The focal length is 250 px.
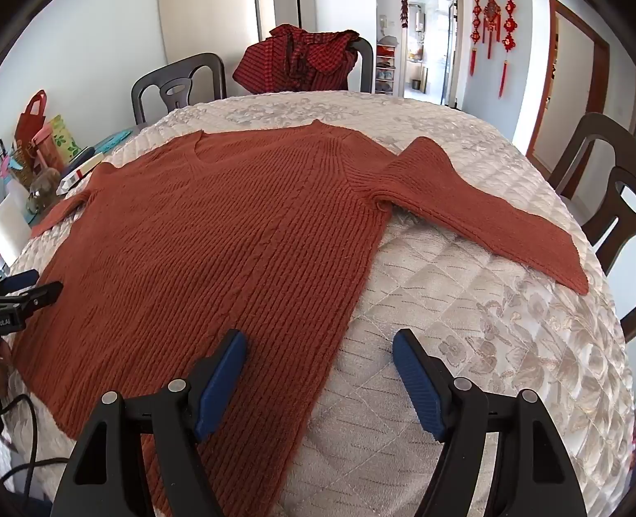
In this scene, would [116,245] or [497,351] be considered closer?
[497,351]

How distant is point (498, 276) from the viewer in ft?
0.447

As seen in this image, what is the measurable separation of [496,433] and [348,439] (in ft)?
0.239

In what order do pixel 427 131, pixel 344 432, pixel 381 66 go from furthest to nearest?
pixel 381 66, pixel 427 131, pixel 344 432

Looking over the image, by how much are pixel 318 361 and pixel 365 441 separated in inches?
1.64

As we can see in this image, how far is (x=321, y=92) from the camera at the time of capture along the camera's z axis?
0.484m

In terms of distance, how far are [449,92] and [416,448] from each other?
3.728m

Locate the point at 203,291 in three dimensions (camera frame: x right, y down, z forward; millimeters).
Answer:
(-63, 17, 128)

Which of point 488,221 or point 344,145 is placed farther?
point 344,145

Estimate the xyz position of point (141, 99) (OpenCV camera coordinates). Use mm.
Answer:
(-651, -603, 629)

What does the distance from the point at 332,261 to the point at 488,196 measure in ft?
0.514

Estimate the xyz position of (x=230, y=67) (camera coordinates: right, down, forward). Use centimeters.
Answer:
(-31.1, -69.5, 68.1)

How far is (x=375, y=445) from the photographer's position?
0.269 ft

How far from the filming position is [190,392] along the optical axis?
65 mm

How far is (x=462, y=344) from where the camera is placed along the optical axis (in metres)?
0.109

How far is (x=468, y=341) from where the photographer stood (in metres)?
0.110

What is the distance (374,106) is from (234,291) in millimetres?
420

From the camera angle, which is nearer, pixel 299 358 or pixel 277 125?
pixel 299 358

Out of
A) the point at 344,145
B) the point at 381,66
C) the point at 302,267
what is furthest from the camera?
the point at 381,66

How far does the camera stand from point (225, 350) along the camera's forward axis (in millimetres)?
90

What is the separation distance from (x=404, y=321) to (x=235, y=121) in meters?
0.409

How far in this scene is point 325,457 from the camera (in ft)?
0.262

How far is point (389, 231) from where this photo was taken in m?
0.166
